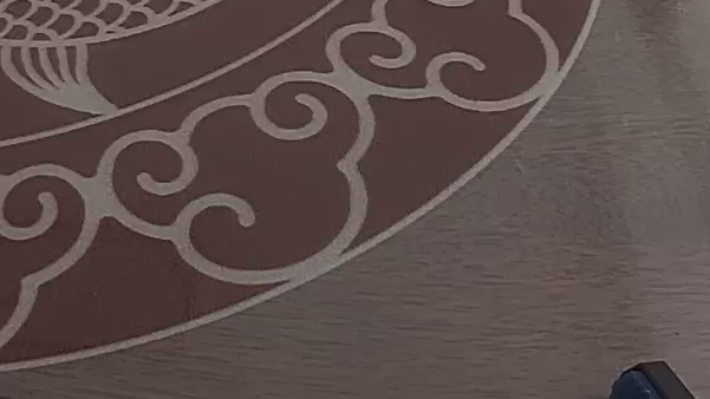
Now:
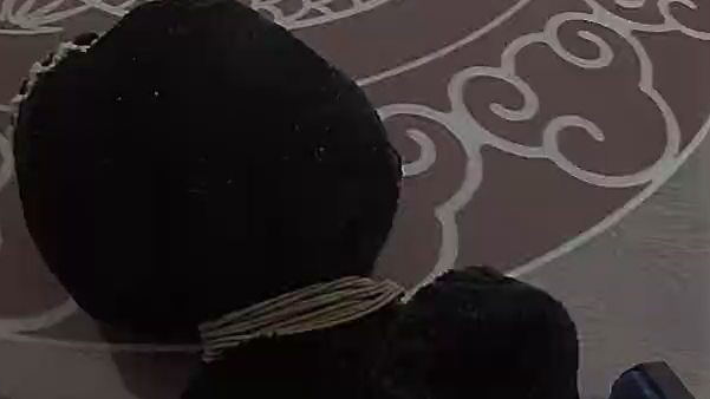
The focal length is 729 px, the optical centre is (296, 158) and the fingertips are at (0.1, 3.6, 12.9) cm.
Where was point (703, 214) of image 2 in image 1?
[596, 117]
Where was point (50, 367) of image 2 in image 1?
[15, 384]
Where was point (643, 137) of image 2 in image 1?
[522, 59]
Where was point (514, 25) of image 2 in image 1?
out of view
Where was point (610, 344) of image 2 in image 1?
[533, 254]
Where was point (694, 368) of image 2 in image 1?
[623, 264]
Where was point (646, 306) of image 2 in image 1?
[560, 212]
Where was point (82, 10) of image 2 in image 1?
out of view
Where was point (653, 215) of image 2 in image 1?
[547, 128]
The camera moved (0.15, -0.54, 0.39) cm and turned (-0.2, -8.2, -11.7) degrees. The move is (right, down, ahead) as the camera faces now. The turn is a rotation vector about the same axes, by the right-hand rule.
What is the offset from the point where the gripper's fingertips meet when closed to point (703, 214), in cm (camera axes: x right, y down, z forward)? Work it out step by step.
In image 1: (596, 117)
Lens distortion: too large to triangulate
Depth by eye ≈ 13.4 cm
Right of the camera ≈ 8.4 cm
Down from the camera ≈ 1.2 cm
Offset = (right, down, depth) - fingertips = (8.4, 1.2, 13.4) - (0.1, 3.6, 12.9) = (8.3, -2.4, 0.5) cm
If I closed now, would that point be between the fingertips? no
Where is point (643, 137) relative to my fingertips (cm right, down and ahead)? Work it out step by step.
In image 1: (522, 59)
Lens distortion: noticeable, but triangulation still works here
With the camera's turn undone = (522, 59) rotated by (0.2, 8.2, 11.7) degrees = (659, 112)
Disparity in y = 112 - 137 = -25 px
Pixels from centre = 112 - 158 = -46 px
Depth = (focal length * move down - pixels from centre * move ahead) / disparity = (729 * (-0.54) - (-46) * 0.39) / (-25) = (-393.66 - (-17.94)) / (-25) = -375.72 / (-25) = 15.0 cm
Right of the camera ≈ 7.8 cm
Down from the camera ≈ -0.5 cm
Offset = (right, down, depth) - fingertips = (7.8, -0.5, 15.0) - (0.1, 3.6, 12.9) = (7.7, -4.1, 2.1) cm
If I closed now, would that point be between the fingertips? no
